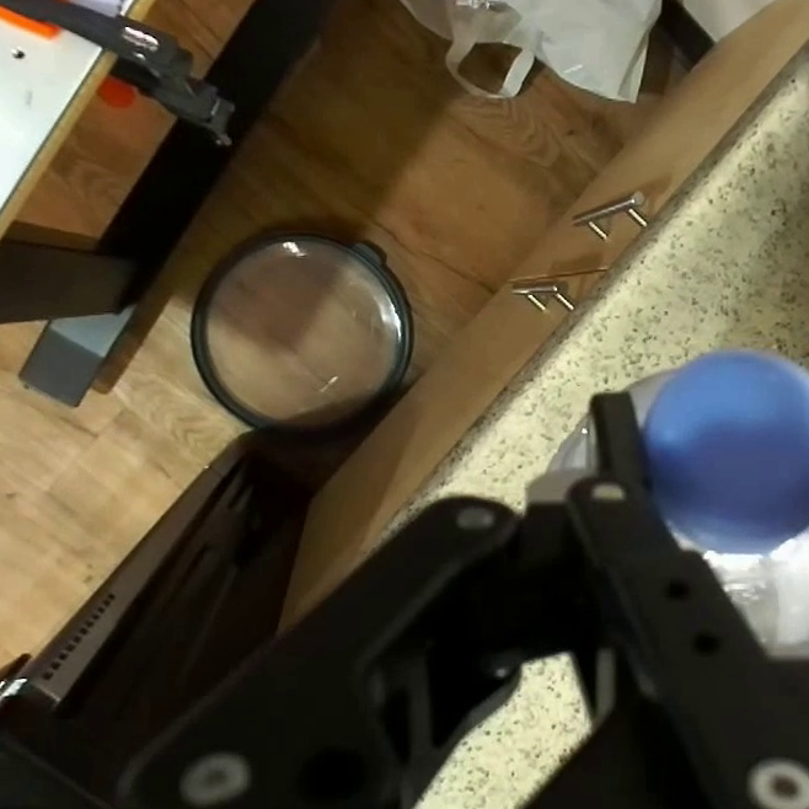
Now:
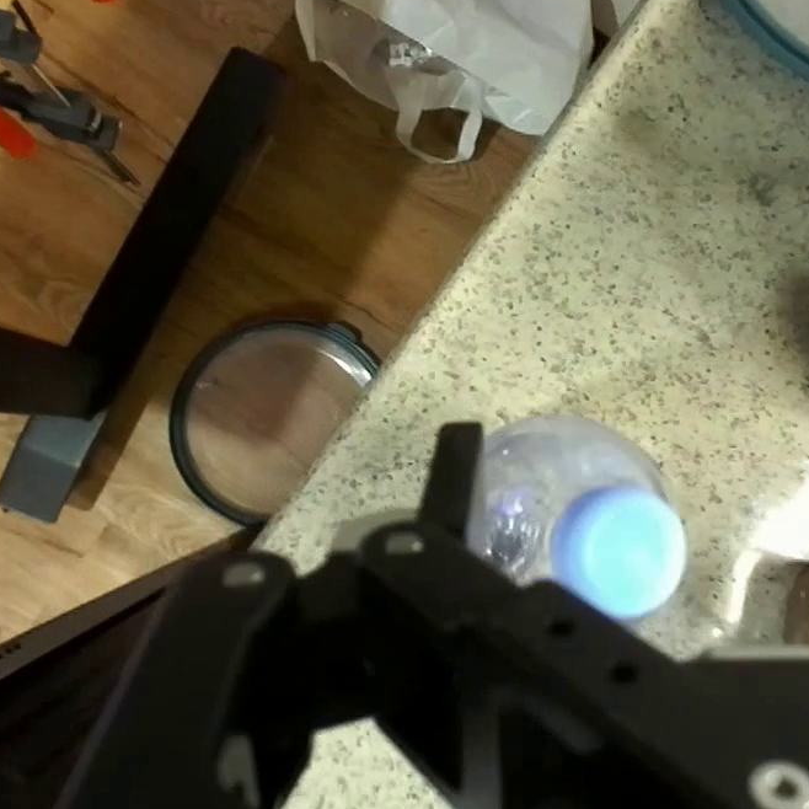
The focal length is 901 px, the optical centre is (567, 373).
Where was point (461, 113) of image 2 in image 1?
[512, 48]
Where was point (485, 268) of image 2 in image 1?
[588, 343]
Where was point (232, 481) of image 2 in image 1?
[246, 383]
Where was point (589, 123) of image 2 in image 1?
[699, 217]
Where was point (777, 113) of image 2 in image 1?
out of view
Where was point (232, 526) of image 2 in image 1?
[243, 427]
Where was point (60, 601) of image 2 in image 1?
[75, 479]
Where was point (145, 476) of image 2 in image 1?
[162, 367]
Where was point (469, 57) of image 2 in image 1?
[537, 11]
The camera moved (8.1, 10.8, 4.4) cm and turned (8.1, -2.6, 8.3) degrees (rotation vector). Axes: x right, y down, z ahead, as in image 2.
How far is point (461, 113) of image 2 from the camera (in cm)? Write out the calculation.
In image 1: (512, 48)
Lens distortion: small
With the camera's turn undone = (512, 48) rotated by (-8.1, 2.6, -8.3) degrees = (519, 194)
Disparity in y = 194 - 113 = 81 px
Pixels from centre = 194 - 373 = -179 px
Depth = (focal length * move down - pixels from centre * move ahead) / disparity = (901 * 10.8 - (-179) * 4.4) / 81 = (9730.8 - (-787.6)) / 81 = 10518.4 / 81 = 129.9 cm
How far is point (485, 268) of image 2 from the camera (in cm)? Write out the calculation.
In image 1: (588, 343)
Lens distortion: small
With the camera's turn undone = (588, 343) rotated by (-8.1, 2.6, -8.3) degrees = (634, 465)
Disparity in y = 465 - 268 = 197 px
Pixels from centre = 465 - 373 = 92 px
Depth = (focal length * move down - pixels from centre * move ahead) / disparity = (901 * 10.8 - 92 * 4.4) / 197 = (9730.8 - 404.8) / 197 = 9326 / 197 = 47.3 cm
